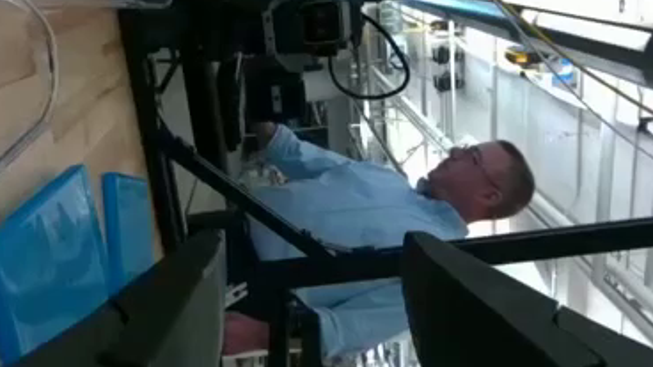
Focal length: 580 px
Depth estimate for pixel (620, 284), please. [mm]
2503mm.
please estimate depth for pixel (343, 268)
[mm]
806mm.
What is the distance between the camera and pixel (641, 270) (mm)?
2512mm.
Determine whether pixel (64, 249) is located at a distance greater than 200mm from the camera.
Yes.
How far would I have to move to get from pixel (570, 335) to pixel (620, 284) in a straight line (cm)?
272.5cm.
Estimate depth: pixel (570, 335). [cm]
7.1cm.
